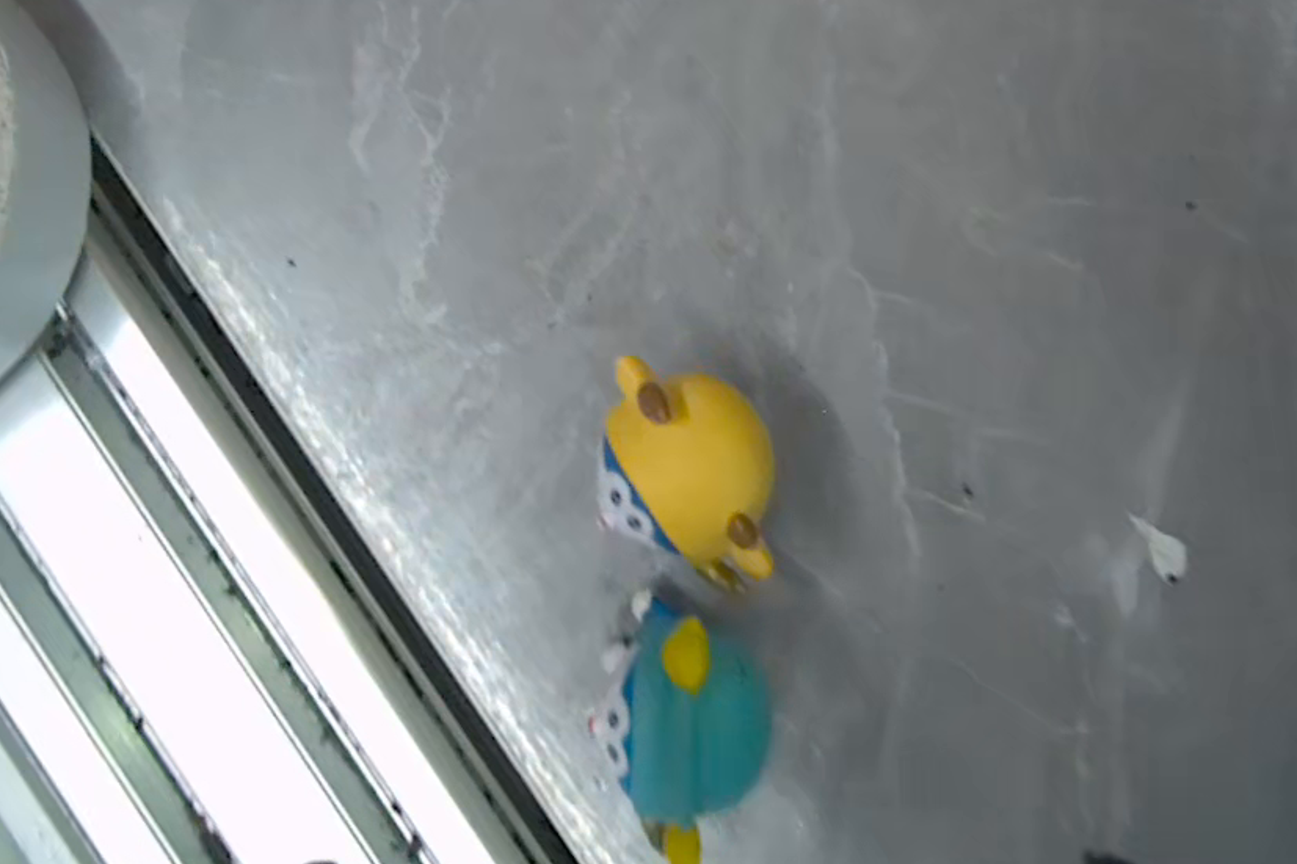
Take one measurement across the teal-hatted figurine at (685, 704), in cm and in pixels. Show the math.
True size ≈ 2.8 cm
Endpoints: (631, 804), (724, 636)
Apparent size = √((724 − 631)² + (804 − 636)²) = 192 px
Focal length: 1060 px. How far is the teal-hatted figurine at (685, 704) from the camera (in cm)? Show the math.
Distance = focal length × true size / apparent size = 1060 × 2.8 / 192 = 15.5 cm
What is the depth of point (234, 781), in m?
0.200
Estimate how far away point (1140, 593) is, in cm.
20.3
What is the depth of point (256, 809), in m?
0.200
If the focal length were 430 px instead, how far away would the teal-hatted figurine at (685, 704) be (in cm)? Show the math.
Distance = focal length × true size / apparent size = 430 × 2.8 / 192 = 6.3 cm
